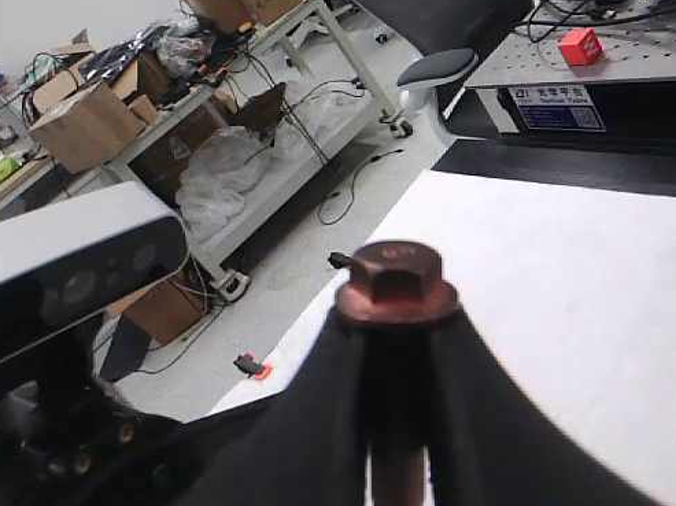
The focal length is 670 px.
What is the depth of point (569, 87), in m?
0.789
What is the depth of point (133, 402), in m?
2.437
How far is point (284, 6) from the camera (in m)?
2.765
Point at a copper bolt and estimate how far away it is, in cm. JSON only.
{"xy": [396, 287], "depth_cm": 10.1}
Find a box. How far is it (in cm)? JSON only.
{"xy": [89, 126], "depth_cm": 222.4}
